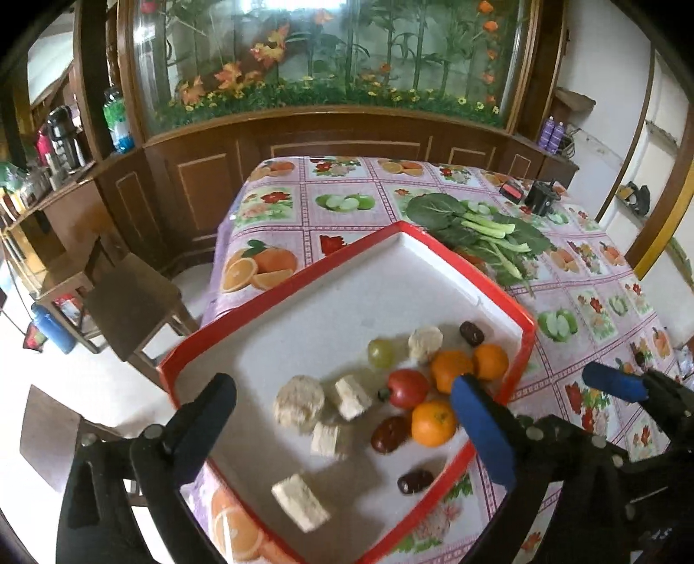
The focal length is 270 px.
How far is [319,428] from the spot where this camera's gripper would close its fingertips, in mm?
60

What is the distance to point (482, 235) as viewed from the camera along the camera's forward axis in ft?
1.057

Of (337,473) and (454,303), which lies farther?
(454,303)

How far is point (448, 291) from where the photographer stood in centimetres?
27.7

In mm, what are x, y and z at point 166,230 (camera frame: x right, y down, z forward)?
(-872, -340, 1078)

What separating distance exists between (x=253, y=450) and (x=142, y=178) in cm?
119.8

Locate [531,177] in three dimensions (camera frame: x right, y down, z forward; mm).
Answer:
(1079, -695, 1122)

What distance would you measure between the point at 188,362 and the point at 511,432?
8.56 inches

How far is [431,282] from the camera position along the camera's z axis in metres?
0.281

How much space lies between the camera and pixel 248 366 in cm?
20.2

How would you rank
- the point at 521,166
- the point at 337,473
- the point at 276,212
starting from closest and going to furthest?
1. the point at 337,473
2. the point at 276,212
3. the point at 521,166

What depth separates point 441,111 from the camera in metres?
0.961

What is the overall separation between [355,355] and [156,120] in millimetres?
1199

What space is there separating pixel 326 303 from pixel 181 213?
1163 millimetres

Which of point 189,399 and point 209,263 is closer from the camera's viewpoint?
point 189,399

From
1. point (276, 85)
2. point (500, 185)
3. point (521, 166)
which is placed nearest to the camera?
point (500, 185)

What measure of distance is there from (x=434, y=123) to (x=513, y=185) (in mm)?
780

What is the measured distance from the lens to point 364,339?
23.1 cm

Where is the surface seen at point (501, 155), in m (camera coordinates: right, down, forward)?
(0.883, -0.803, 1.138)

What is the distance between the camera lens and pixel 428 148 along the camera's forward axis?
3.535 feet

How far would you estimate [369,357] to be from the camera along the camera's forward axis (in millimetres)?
211

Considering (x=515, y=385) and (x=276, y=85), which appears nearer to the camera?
(x=515, y=385)

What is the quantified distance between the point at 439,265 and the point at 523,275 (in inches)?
5.26

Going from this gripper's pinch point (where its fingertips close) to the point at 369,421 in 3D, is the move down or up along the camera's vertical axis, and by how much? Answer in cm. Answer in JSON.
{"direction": "down", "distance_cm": 5.8}

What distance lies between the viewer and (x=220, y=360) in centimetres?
20.0

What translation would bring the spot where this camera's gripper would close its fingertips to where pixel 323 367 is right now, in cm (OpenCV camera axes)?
(-1.6, 2.1, 7.9)

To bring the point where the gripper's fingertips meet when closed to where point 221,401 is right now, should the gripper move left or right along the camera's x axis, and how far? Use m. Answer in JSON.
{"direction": "left", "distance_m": 0.047}
